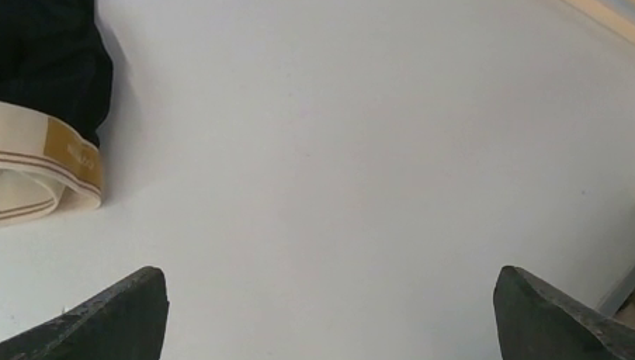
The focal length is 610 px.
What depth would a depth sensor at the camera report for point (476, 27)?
From the lens, point (476, 27) is about 47.5 centimeters away.

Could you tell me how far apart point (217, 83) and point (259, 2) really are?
Taking depth into account, point (217, 83) and point (259, 2) are 7.6 centimeters apart.

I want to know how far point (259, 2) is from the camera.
The distance from the camera to point (259, 2) is 45.2 centimeters.

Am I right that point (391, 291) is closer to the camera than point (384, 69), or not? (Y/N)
Y.

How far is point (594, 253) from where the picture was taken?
The distance from the camera to point (594, 253) comes out to 41.4 centimeters.

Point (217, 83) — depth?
In camera coordinates, point (217, 83) has a depth of 42.1 centimeters.

